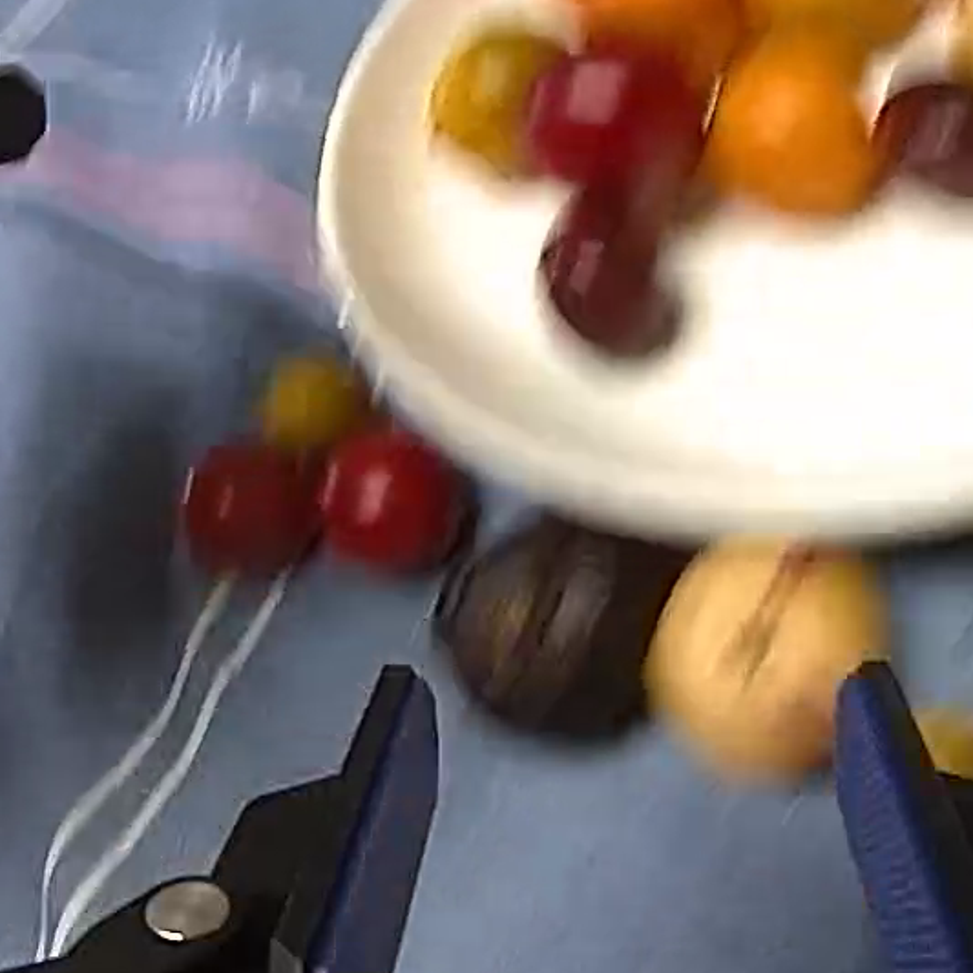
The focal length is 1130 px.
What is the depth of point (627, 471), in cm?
20.7
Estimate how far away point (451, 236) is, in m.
0.27
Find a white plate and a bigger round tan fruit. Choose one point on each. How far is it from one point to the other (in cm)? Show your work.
White plate: pixel (915, 367), depth ≈ 21.9 cm
Bigger round tan fruit: pixel (763, 623), depth ≈ 17.9 cm
Gap across the image ≈ 5.5 cm
Depth gap = 21.9 - 17.9 = 4.0 cm
Total distance = √(gap across the image² + depth gap²) = √(5.5² + 4.0²) = 6.8 cm
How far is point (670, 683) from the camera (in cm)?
18.7
